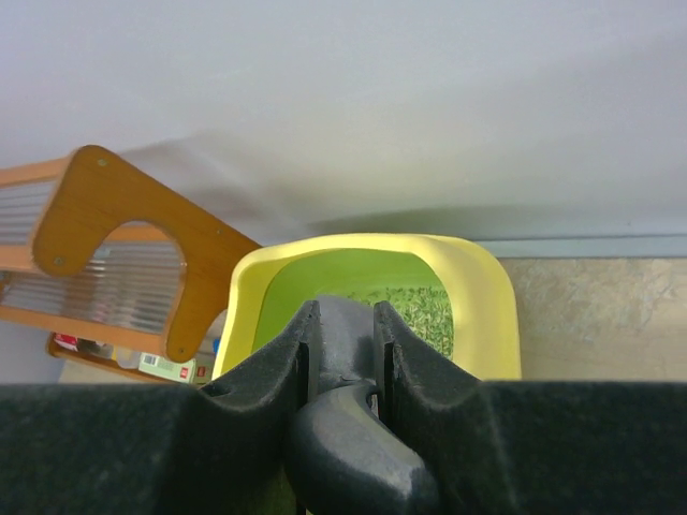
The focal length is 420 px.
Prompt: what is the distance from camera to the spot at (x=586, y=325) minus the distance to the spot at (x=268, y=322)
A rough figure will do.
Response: About -9 cm

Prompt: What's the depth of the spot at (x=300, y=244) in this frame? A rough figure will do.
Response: About 40 cm

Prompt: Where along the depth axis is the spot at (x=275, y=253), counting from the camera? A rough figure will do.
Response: About 40 cm

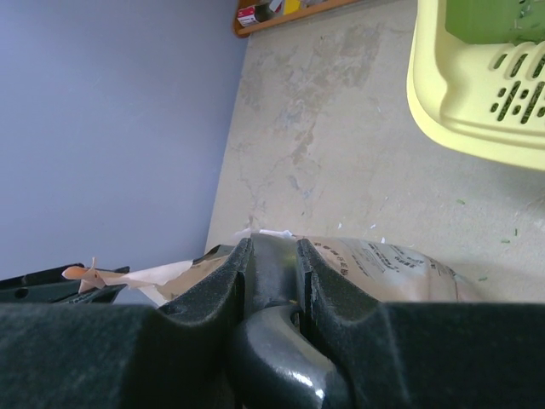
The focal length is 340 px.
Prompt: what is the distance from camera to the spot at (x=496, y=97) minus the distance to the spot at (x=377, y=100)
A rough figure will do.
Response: About -20 cm

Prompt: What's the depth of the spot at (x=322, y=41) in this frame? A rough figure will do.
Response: About 50 cm

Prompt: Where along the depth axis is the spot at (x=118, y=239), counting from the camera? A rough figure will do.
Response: About 73 cm

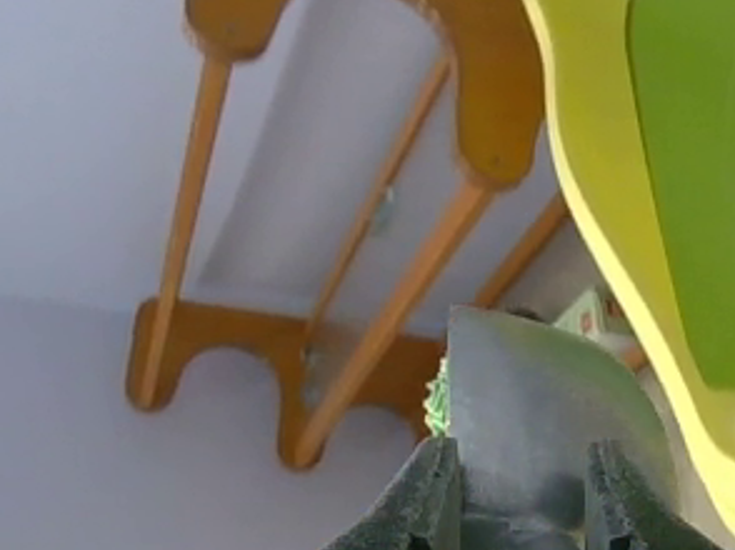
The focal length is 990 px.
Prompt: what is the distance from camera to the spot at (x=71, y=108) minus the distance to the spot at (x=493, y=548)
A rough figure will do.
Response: About 62 cm

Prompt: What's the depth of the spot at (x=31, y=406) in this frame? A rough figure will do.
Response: About 91 cm

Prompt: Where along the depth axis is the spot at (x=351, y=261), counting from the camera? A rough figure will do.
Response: About 81 cm

